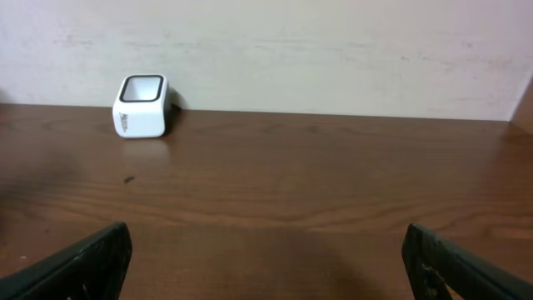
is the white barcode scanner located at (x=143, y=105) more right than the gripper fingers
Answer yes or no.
No.

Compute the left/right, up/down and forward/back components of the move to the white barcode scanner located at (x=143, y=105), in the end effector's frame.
Left by 21.4 cm, down by 5.6 cm, forward by 38.9 cm.

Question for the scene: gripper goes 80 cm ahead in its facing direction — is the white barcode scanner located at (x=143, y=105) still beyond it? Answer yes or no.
No.

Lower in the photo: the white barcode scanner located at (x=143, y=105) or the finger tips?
The finger tips.

